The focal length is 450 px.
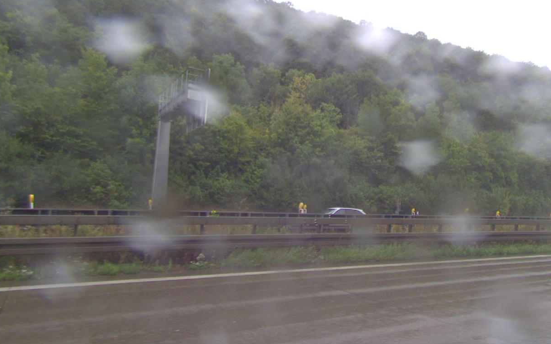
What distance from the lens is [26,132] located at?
32.6 m

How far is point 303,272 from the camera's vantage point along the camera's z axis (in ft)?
34.0

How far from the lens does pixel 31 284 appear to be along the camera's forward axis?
8452mm

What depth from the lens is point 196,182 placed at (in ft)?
120

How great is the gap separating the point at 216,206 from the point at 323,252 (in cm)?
2623

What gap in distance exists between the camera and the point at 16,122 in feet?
108

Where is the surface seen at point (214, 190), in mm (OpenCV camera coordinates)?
(-4905, 1496, 36770)

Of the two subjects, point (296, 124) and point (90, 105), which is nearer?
point (90, 105)

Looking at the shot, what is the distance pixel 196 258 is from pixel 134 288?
4.59 ft

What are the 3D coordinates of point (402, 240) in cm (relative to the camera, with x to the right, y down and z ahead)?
(375, 193, 1285)

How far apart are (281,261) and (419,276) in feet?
15.5

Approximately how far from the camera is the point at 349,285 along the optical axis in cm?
1188

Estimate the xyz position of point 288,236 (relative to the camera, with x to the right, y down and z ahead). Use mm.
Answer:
(333, 1576, 11227)

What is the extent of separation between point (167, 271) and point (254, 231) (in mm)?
2711

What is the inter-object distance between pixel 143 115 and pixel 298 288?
29.4 meters

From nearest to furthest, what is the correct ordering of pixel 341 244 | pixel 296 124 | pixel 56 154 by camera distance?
pixel 341 244, pixel 56 154, pixel 296 124

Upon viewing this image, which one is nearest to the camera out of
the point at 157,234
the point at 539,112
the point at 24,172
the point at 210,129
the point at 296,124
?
the point at 157,234

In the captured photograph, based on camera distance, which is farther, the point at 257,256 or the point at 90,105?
the point at 90,105

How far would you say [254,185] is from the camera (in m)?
38.4

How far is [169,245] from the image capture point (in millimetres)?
10056

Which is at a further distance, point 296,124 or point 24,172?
point 296,124

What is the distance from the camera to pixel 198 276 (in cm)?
988

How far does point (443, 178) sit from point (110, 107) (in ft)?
108
